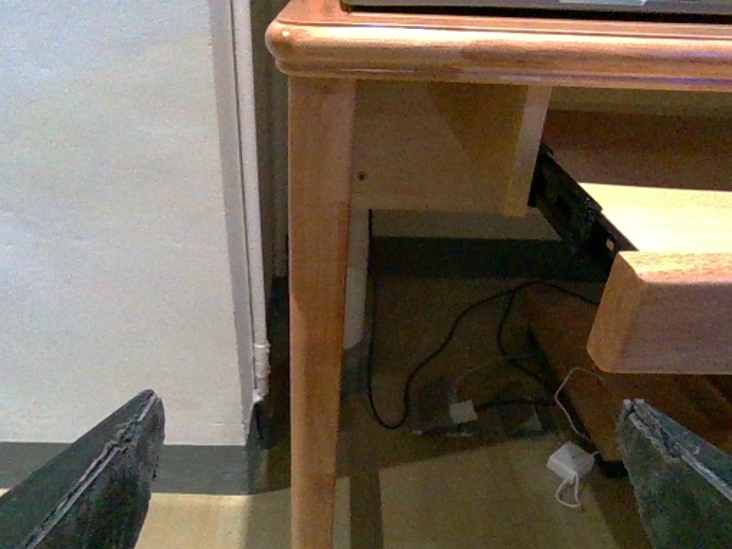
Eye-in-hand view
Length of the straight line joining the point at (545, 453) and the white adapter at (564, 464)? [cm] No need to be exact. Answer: The distance from the point at (545, 453) to the white adapter at (564, 464) is 4cm.
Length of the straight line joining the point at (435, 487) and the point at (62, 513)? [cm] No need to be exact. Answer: The distance from the point at (435, 487) to the point at (62, 513) is 92cm.
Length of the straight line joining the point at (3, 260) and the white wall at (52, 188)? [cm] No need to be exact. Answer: The distance from the point at (3, 260) to the white wall at (52, 188) is 13cm.
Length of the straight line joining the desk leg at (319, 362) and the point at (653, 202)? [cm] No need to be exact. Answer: The distance from the desk leg at (319, 362) to the point at (653, 202) is 24cm.
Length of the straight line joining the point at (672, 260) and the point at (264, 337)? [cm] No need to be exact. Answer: The distance from the point at (672, 260) to the point at (264, 337) is 67cm.
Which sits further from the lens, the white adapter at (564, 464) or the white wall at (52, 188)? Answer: Between the white wall at (52, 188) and the white adapter at (564, 464), the greater distance from the camera belongs to the white adapter.
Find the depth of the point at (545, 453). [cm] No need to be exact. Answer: From where the picture was taken, the point at (545, 453) is about 99cm away.
